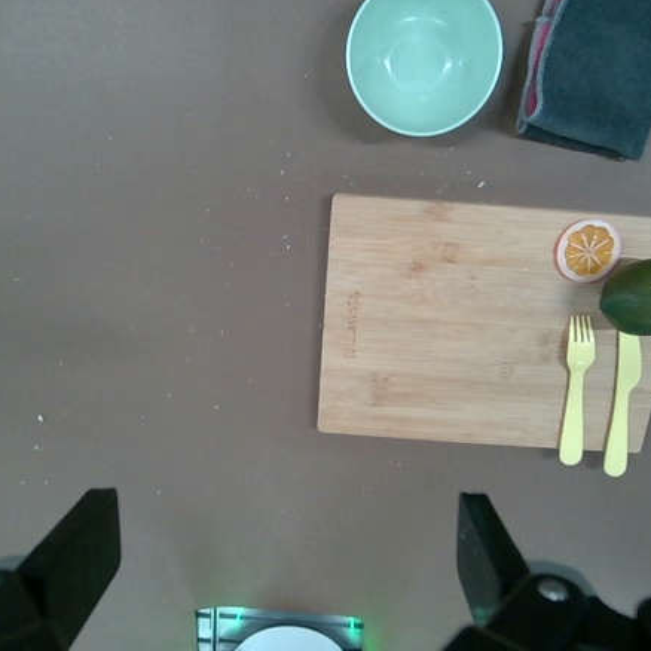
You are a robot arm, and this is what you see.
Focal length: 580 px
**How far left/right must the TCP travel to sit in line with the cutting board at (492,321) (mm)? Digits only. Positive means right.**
+165

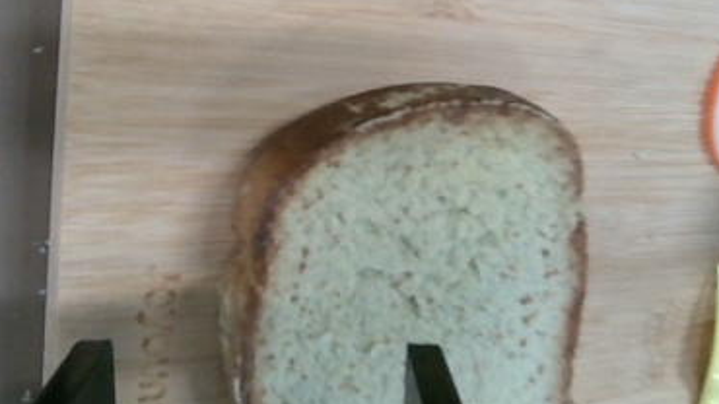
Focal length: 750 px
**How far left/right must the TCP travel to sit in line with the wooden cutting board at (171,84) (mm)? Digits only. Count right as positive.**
-23

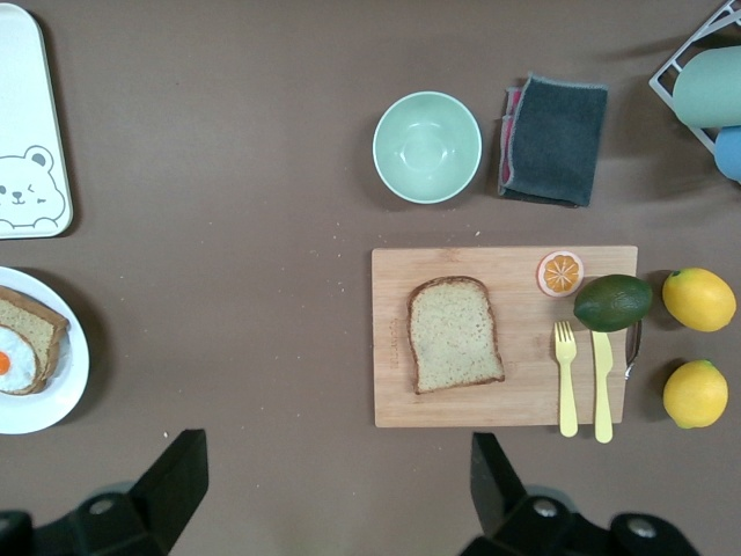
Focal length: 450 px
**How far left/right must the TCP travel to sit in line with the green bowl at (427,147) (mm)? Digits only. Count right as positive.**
+79

